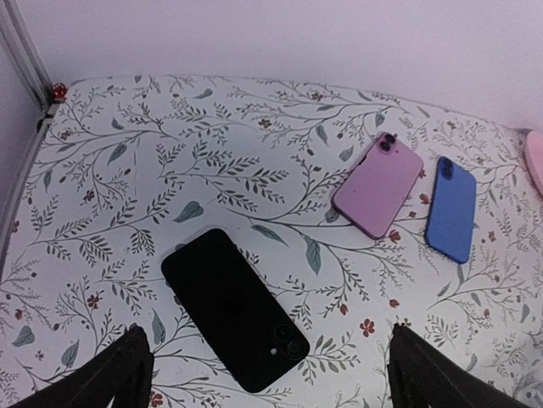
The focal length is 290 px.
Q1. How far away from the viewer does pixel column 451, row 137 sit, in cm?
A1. 38.9 cm

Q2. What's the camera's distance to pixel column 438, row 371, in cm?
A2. 6.1 cm

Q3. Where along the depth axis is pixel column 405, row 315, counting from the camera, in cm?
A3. 26.0 cm

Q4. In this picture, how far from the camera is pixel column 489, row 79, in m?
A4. 0.351 m

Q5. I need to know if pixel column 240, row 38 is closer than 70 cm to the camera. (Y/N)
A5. Y

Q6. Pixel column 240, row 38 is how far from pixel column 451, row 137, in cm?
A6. 34.8 cm

